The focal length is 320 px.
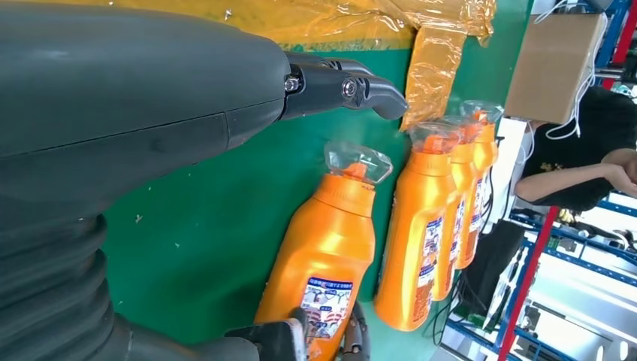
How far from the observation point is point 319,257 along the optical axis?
0.900 ft

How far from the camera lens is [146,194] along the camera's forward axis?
0.195m

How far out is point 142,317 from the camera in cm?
21.6
